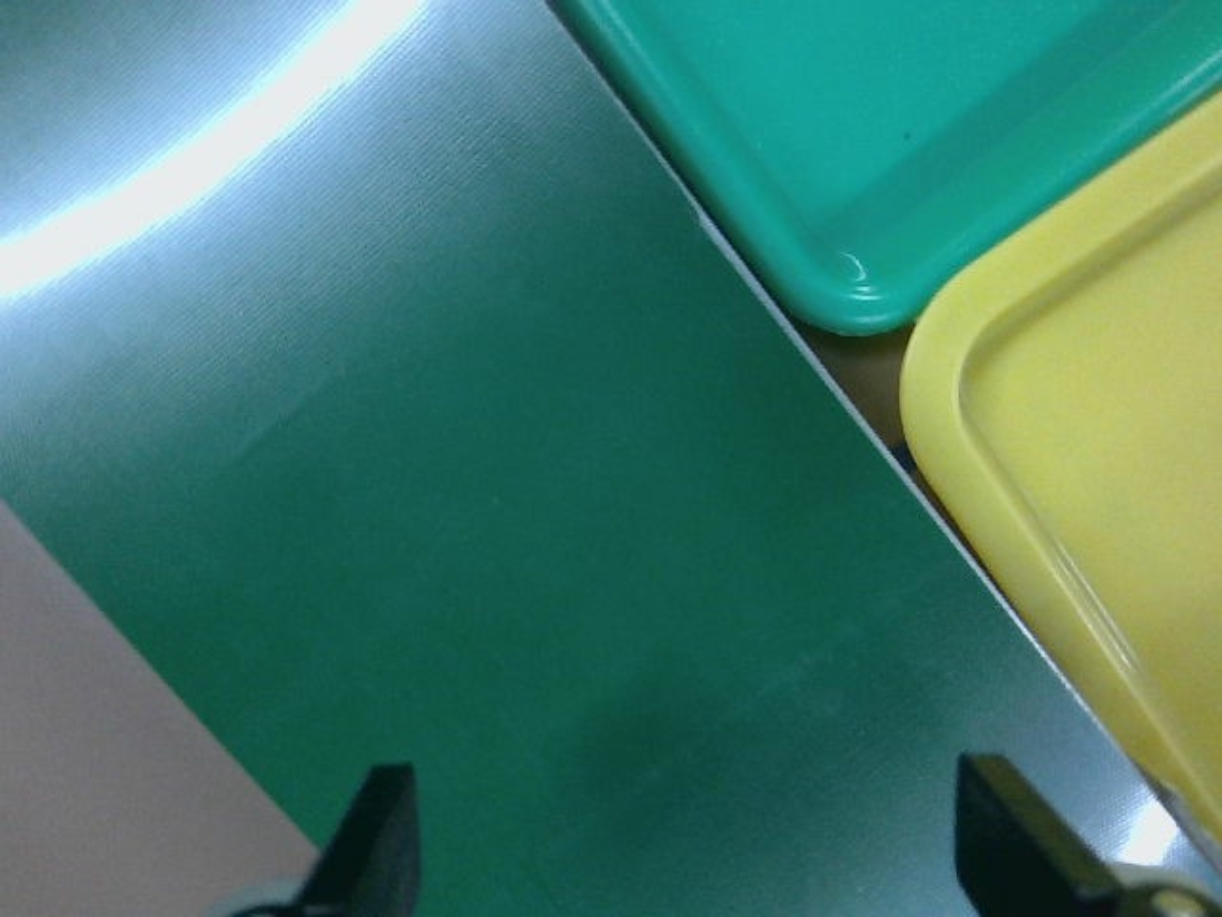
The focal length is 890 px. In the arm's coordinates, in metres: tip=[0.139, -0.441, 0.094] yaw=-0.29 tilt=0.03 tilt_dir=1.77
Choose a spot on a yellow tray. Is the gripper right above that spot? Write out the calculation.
Yellow tray: at (1062, 383)
Where the gripper would land: (672, 717)
Error right in the image ≈ 0.111 m
Error up in the image ≈ 0.068 m
Image right, in the arm's axes = (cos(yaw), sin(yaw)) = (cos(-0.29), sin(-0.29)) = (0.958, -0.286)
Image up, in the arm's axes = (-sin(yaw), cos(yaw)) = (0.286, 0.958)
Move = error right × image right + error up × image up = 0.111 × (0.958, -0.286) + 0.068 × (0.286, 0.958) = (0.126, 0.033) m
Target = tip + move = (0.139, -0.441) + (0.126, 0.033) = (0.265, -0.408) m
Distance to move = √(0.126² + 0.033²) = 0.130 m
Lined up (within 0.02 m)? 0.130 ≥ 0.02, so no
